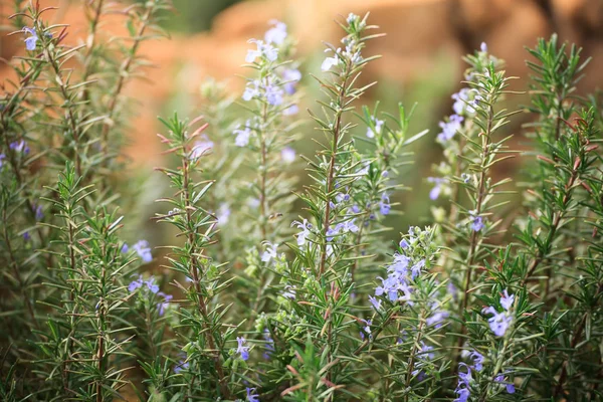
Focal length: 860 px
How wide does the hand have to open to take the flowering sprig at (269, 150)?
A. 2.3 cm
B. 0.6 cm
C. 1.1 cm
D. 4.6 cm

D

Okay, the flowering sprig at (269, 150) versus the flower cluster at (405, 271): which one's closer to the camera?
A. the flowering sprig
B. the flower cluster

B

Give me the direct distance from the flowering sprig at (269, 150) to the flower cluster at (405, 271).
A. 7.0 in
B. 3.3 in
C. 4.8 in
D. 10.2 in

A

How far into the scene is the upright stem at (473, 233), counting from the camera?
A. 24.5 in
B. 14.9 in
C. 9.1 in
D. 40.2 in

A

